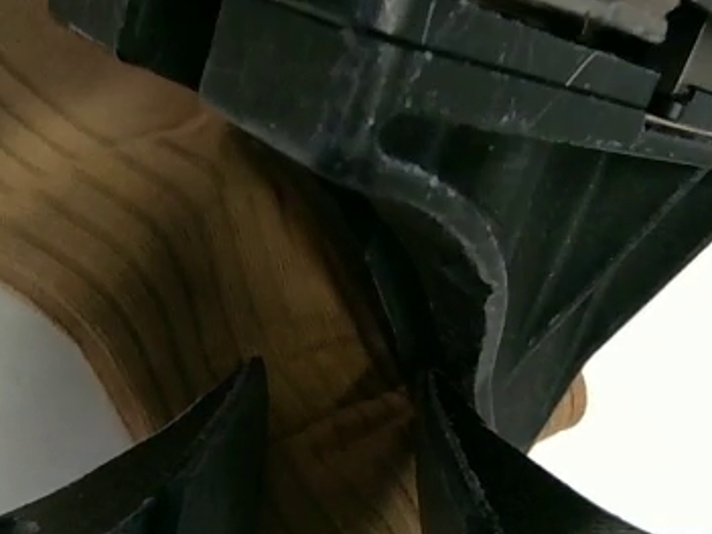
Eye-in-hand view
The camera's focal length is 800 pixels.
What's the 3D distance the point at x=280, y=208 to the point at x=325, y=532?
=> 6.6 centimetres.
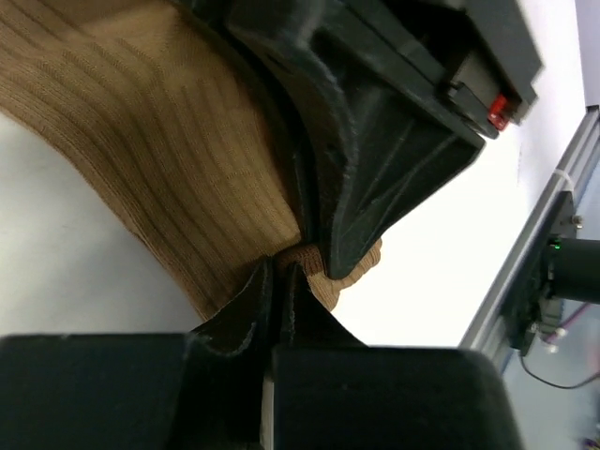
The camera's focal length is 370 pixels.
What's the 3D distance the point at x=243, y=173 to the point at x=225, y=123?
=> 2.0 centimetres.
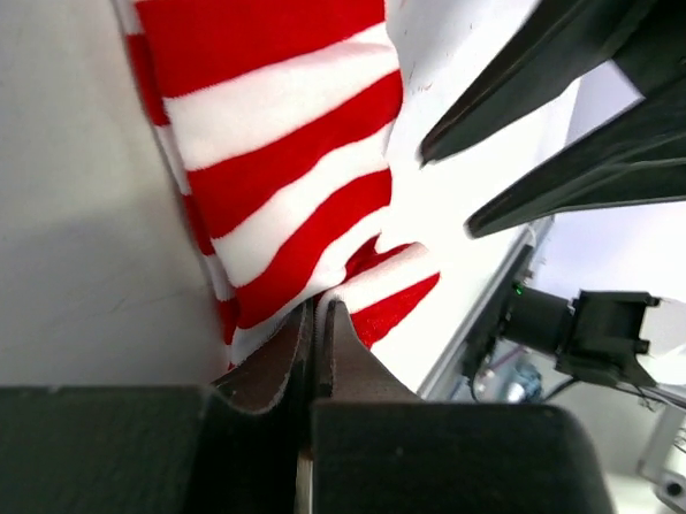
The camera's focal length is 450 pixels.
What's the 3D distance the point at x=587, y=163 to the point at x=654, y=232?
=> 65.4 centimetres.
